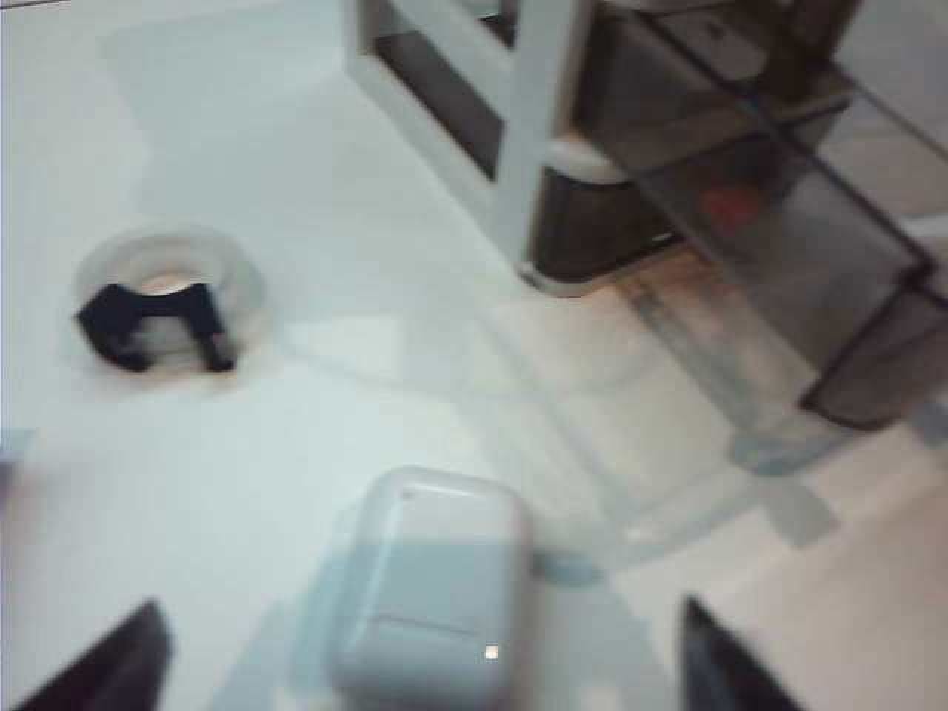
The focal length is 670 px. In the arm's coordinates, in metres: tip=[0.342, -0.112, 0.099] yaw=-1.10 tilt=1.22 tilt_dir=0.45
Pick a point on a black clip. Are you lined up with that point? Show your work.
Black clip: pixel (110, 317)
Spot straight below the gripper: below the image
Error right in the image ≈ -0.095 m
Error up in the image ≈ 0.096 m
Image right, in the arm's axes = (cos(yaw), sin(yaw)) = (cos(-1.10), sin(-1.10)) = (0.454, -0.891)
Image up, in the arm's axes = (-sin(yaw), cos(yaw)) = (0.891, 0.454)
Move = error right × image right + error up × image up = -0.095 × (0.454, -0.891) + 0.096 × (0.891, 0.454) = (0.042, 0.128) m
Target = tip + move = (0.342, -0.112) + (0.042, 0.128) = (0.384, 0.016) m
Length of the move = √(0.042² + 0.128²) = 0.135 m
Lined up (within 0.02 m)? 0.135 ≥ 0.02, so no
